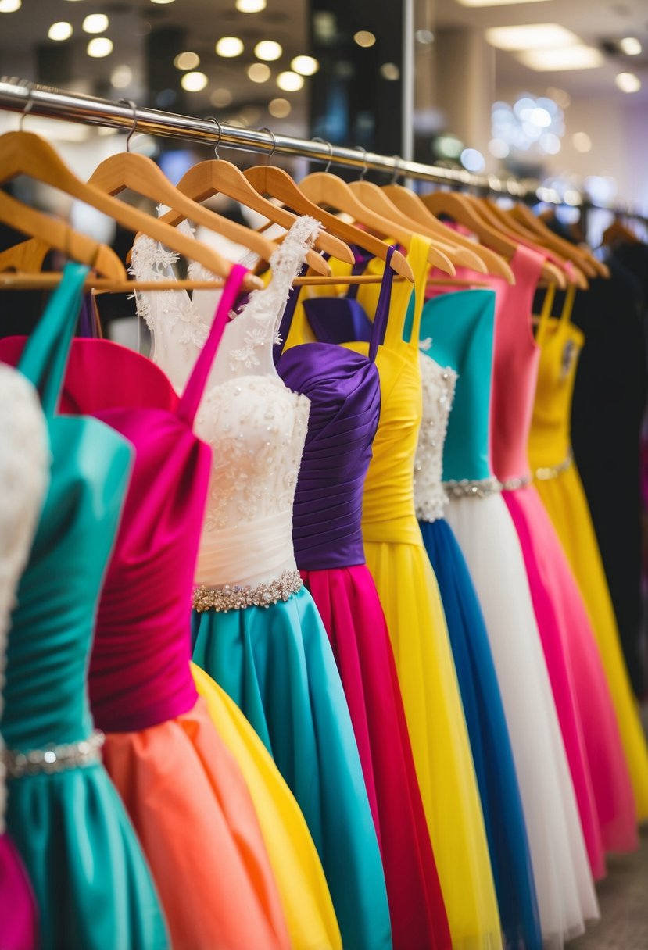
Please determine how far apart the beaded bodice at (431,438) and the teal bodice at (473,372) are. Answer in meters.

0.16 metres.

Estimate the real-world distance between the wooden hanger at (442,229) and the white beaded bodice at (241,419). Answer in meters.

0.67 metres.

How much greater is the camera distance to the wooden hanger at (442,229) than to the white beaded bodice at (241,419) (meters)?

0.51 metres.

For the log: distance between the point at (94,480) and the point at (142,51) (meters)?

1.64 metres.

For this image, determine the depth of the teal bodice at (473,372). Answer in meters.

2.46 metres.

